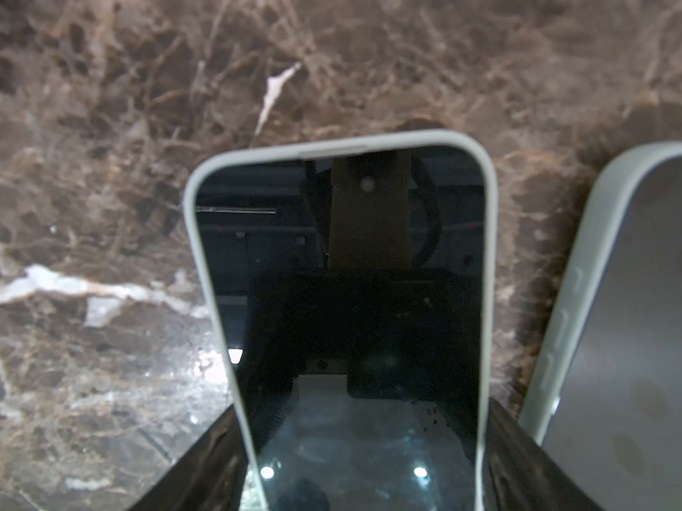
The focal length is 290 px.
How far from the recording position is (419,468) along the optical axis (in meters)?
0.089

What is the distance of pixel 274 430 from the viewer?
3.49 inches

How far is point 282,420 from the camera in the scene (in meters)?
0.088

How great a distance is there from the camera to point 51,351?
3.79 inches

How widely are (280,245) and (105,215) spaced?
47 mm

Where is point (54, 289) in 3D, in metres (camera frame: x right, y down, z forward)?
(-0.082, 0.009, 0.090)

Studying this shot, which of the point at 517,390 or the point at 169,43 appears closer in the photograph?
the point at 169,43

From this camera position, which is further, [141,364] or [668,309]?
[141,364]

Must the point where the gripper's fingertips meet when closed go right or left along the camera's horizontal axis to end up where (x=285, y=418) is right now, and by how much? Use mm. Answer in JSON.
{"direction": "left", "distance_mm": 24}

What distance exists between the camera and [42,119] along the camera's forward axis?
7.7cm

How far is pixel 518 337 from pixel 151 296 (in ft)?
0.368

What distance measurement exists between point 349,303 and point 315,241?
0.061ft

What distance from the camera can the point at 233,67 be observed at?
0.070 m

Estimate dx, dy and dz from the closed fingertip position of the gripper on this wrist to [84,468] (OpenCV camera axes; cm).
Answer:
(-9.7, 2.0, 1.5)

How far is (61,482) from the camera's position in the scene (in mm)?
112

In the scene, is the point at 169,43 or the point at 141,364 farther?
the point at 141,364

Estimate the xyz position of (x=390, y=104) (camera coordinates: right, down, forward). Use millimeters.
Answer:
(13, -35, 70)

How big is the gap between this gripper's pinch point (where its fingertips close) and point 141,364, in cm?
7.2

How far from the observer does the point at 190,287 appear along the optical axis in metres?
0.087

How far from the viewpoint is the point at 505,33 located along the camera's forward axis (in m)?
0.064

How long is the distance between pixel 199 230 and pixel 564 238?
4.03 inches

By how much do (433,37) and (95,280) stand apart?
10.9 cm

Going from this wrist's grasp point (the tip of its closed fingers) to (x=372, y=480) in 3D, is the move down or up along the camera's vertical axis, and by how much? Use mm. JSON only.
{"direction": "down", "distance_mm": 18}

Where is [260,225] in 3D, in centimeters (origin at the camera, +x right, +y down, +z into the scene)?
(-2.1, -0.7, 8.0)

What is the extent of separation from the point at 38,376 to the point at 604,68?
0.595 feet
